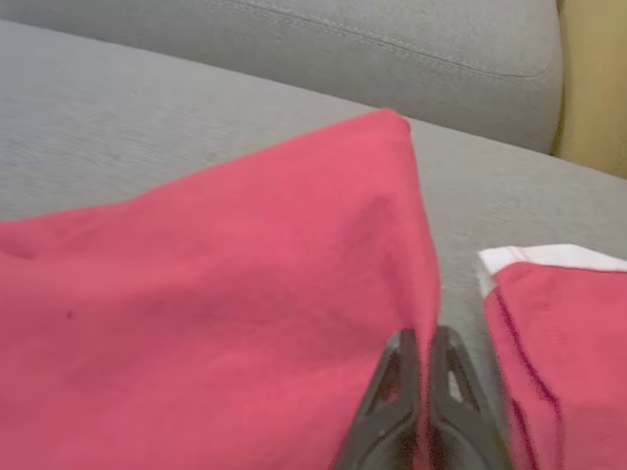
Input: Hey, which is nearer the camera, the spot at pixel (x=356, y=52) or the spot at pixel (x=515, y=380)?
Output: the spot at pixel (x=515, y=380)
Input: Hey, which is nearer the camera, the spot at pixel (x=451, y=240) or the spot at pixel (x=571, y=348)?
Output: the spot at pixel (x=571, y=348)
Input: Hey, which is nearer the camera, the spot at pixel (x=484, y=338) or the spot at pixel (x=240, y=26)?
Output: the spot at pixel (x=484, y=338)
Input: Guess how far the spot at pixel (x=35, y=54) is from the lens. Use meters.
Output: approximately 0.320m
